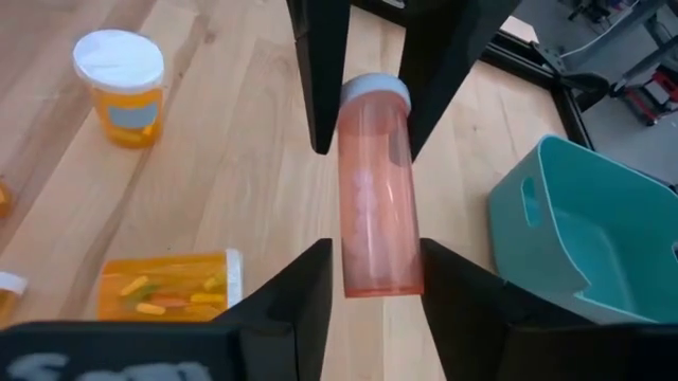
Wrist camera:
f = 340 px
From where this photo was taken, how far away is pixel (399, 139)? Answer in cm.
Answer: Depth: 10.2 cm.
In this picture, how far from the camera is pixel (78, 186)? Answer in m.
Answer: Somewhere near 0.217 m.
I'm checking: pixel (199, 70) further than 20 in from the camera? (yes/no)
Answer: No.
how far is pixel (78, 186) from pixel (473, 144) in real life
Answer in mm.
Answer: Estimated: 369 mm.
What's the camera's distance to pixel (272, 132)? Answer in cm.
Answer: I'd estimate 29.5 cm.
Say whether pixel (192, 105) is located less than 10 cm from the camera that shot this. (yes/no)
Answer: No.
